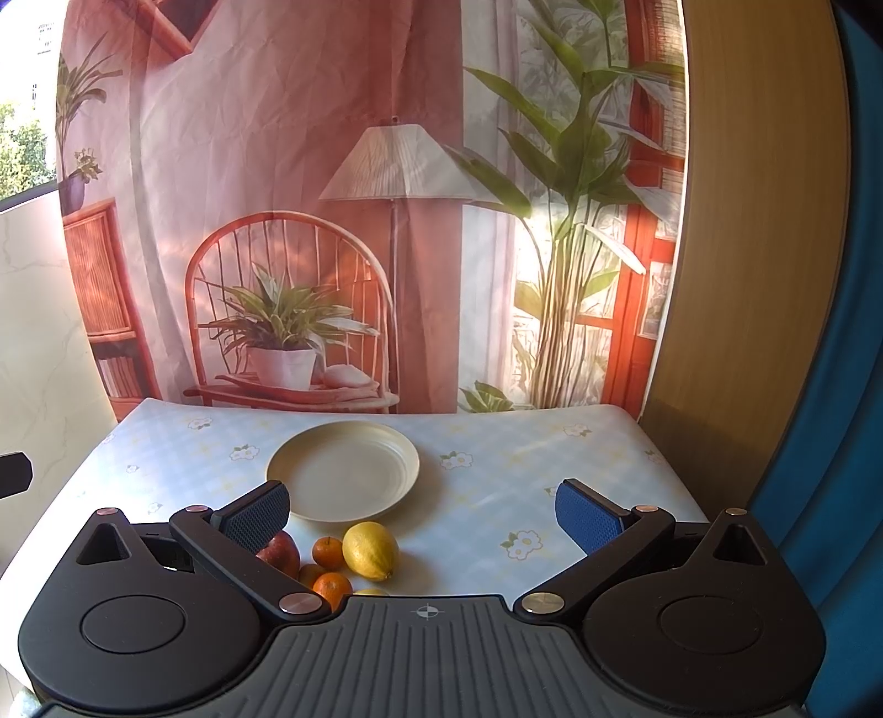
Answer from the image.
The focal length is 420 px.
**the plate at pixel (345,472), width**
~193 mm.

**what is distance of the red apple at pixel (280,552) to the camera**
~352 mm.

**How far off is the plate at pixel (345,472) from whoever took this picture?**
~525 mm.

